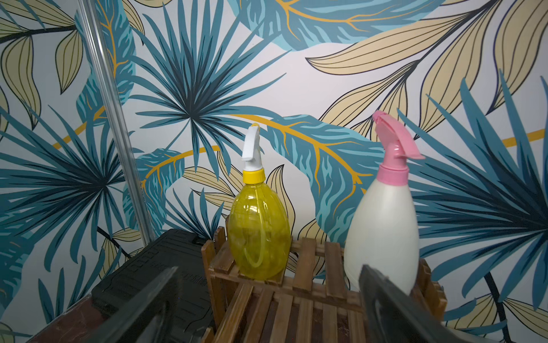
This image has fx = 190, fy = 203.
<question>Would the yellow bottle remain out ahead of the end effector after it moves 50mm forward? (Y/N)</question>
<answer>Y</answer>
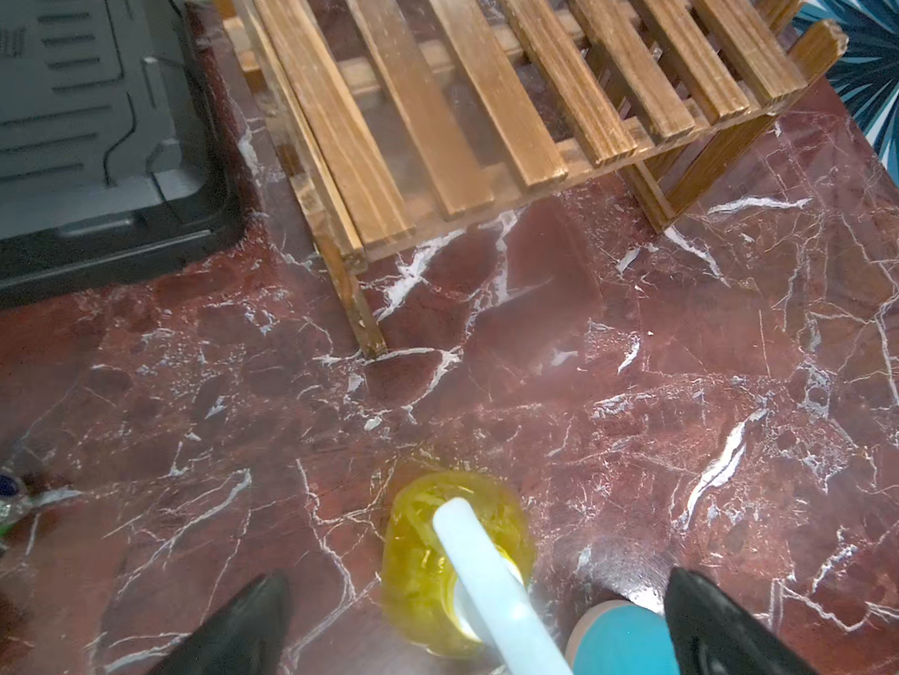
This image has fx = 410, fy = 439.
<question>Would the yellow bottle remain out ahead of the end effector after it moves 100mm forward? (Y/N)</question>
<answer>N</answer>
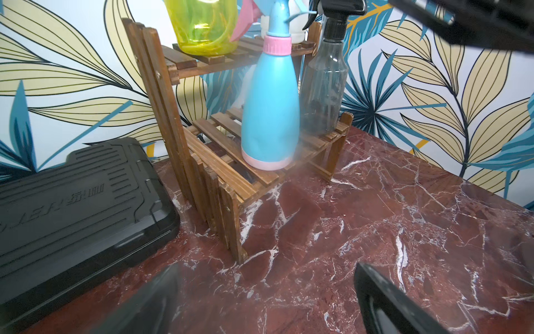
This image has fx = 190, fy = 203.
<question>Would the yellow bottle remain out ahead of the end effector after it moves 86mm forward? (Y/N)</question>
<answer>Y</answer>
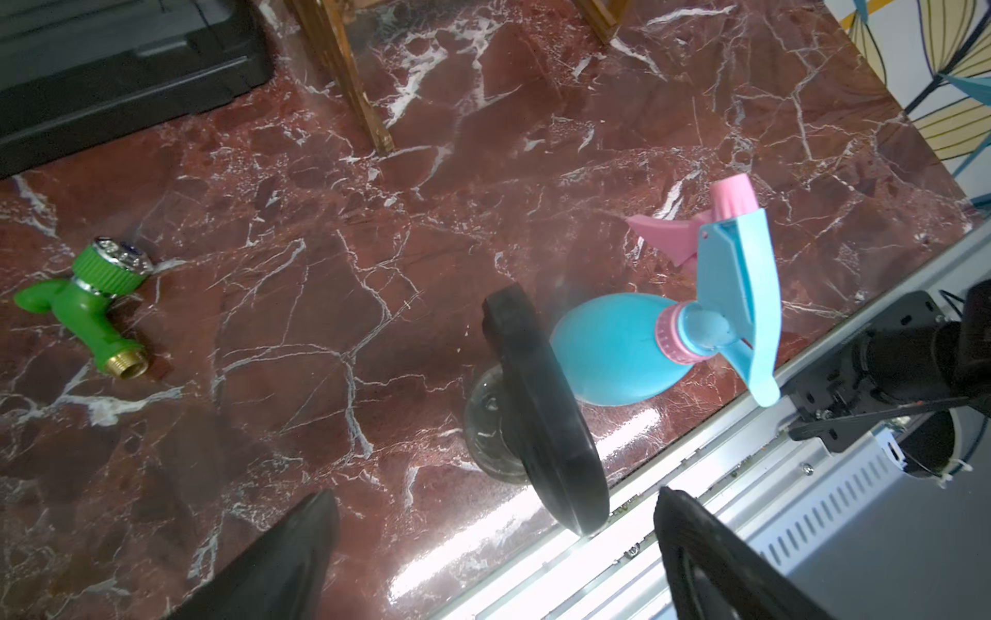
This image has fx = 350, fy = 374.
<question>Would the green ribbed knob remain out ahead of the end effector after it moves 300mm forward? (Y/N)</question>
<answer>N</answer>
